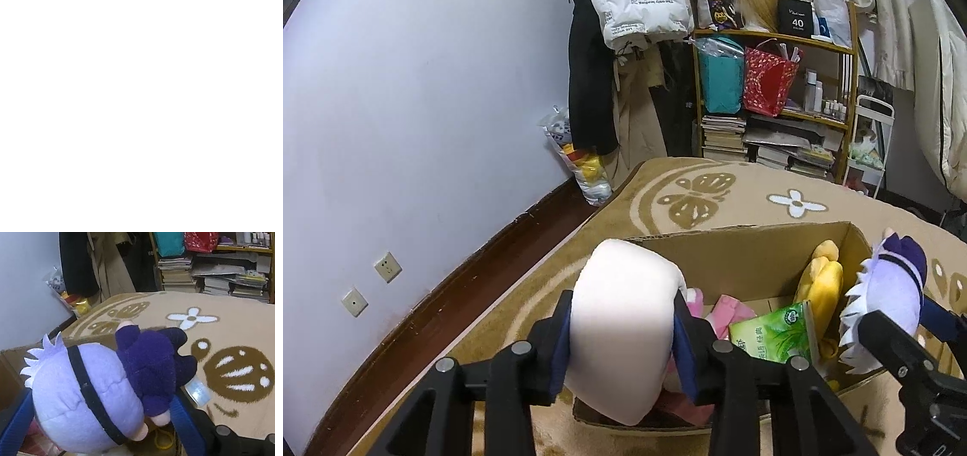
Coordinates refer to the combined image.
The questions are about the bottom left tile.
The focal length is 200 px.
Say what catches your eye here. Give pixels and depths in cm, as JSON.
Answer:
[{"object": "plush doll", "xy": [96, 397], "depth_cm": 9.2}]

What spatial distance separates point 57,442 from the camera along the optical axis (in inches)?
3.83

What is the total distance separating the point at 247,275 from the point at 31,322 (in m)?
1.310

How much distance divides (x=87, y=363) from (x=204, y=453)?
0.230 feet

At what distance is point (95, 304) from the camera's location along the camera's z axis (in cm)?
118.3

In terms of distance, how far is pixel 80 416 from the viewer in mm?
91

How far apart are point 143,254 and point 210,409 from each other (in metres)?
1.109

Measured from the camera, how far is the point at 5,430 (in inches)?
2.55

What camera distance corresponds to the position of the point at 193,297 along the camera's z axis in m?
0.503

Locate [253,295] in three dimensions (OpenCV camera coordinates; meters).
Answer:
(0.674, -0.259, 0.973)

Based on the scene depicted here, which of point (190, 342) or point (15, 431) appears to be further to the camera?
point (190, 342)

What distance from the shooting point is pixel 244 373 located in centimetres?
27.4

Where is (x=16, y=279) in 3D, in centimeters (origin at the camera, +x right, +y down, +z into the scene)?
(-69.1, -37.8, 96.4)

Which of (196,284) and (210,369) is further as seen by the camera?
(196,284)

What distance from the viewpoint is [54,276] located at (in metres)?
1.081

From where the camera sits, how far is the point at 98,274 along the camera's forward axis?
1.099 meters

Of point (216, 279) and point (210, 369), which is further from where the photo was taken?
point (216, 279)

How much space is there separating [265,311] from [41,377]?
0.472 meters
